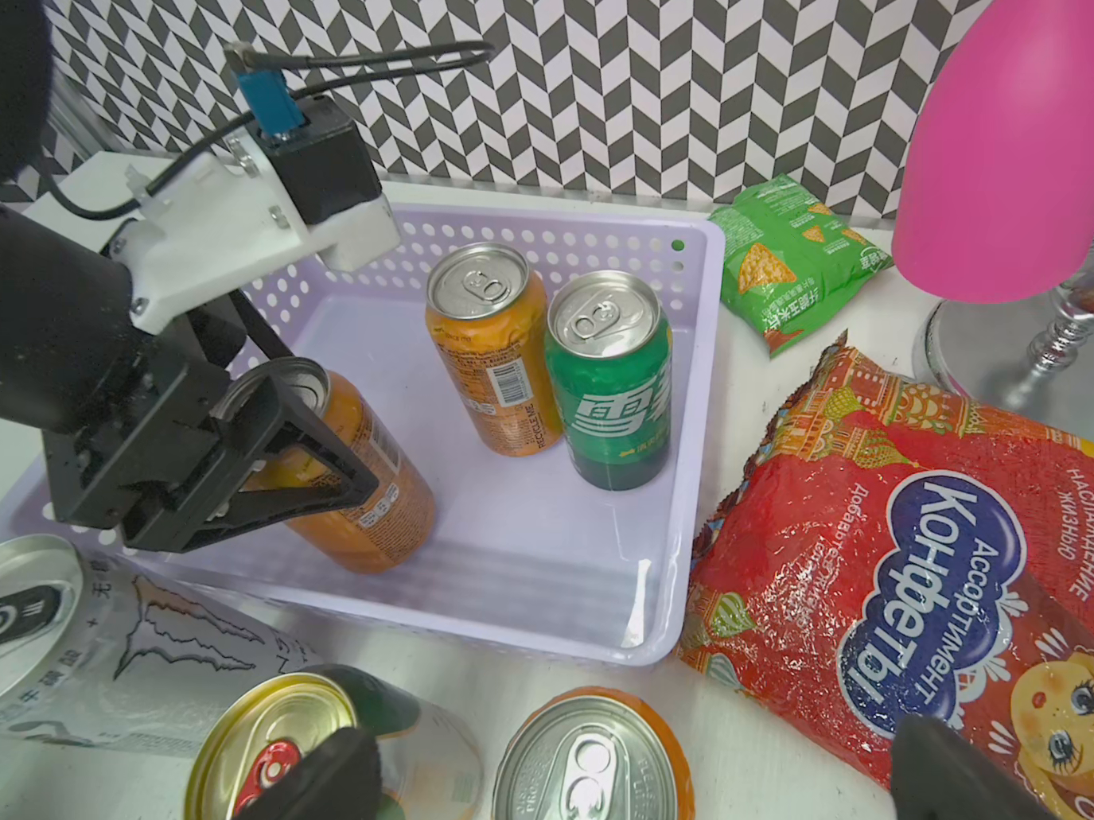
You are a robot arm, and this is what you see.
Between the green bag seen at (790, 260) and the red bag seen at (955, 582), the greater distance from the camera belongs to the green bag.
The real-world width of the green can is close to 6.2 cm.
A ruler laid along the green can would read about 12.2 cm.
